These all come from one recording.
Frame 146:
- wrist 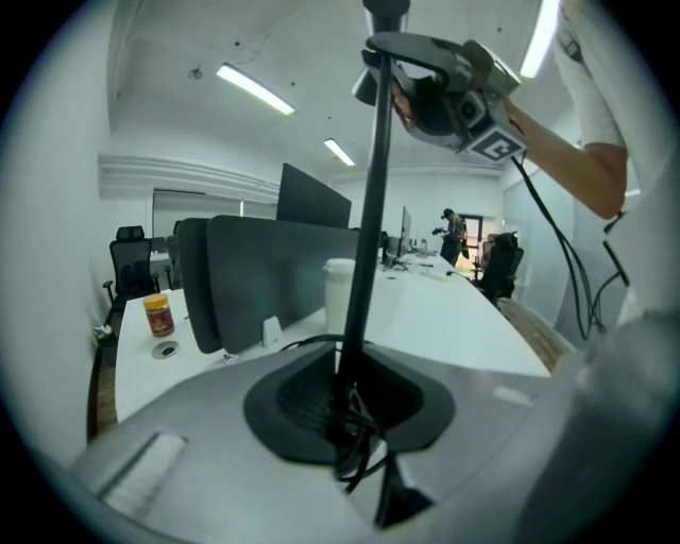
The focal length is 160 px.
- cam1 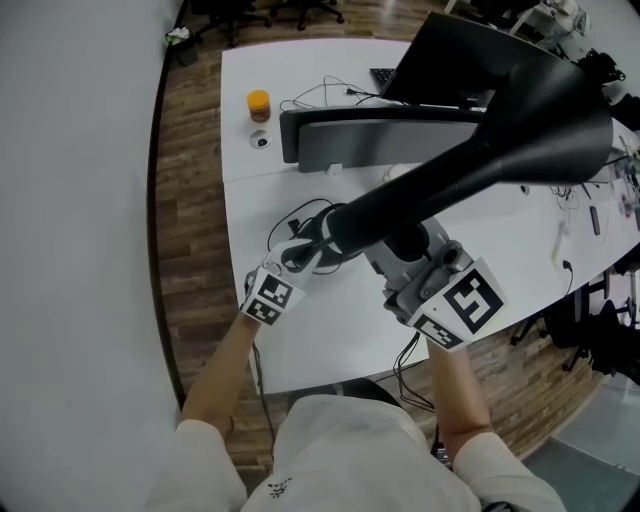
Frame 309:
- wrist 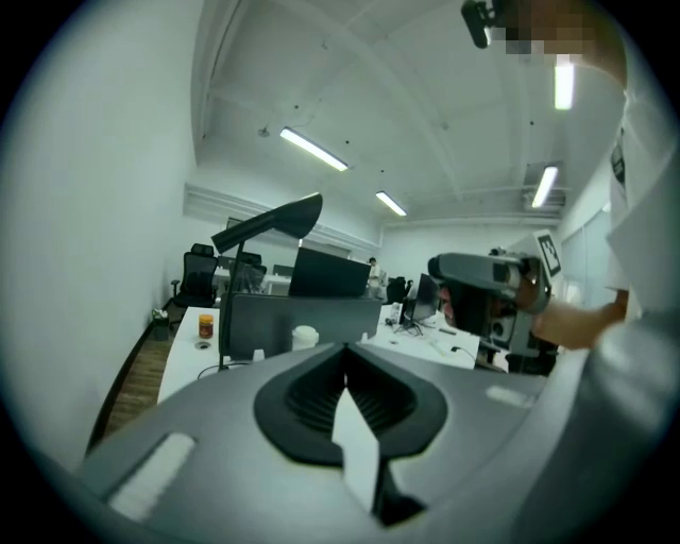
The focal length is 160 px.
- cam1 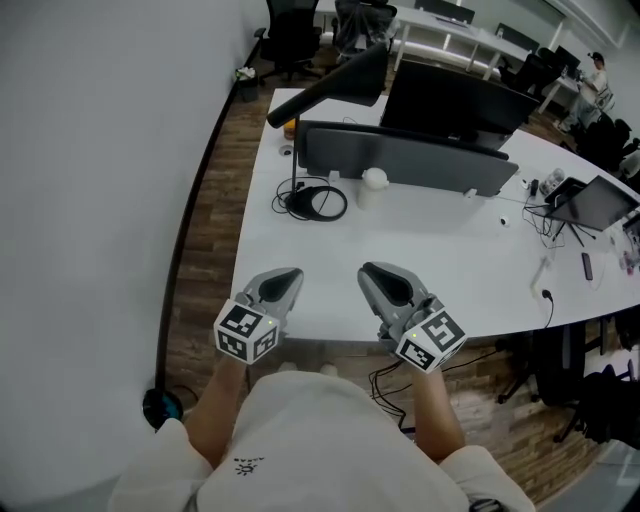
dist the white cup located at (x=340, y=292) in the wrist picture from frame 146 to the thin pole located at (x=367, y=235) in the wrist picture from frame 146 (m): 0.26
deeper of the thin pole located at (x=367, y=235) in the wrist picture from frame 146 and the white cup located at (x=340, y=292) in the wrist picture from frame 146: white cup
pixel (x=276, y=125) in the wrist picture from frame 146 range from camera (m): 2.62
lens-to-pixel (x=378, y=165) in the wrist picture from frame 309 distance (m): 3.06
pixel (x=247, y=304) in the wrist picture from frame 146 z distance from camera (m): 0.26
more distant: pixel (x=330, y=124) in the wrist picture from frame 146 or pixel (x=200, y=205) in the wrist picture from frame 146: pixel (x=330, y=124) in the wrist picture from frame 146
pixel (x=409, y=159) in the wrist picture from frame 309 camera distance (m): 2.72
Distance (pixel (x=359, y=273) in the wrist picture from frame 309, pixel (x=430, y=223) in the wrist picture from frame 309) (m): 4.35
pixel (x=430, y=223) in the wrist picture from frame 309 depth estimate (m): 4.35
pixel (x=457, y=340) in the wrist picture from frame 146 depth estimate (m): 0.33
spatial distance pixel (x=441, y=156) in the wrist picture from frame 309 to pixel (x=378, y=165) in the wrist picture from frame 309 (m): 1.29
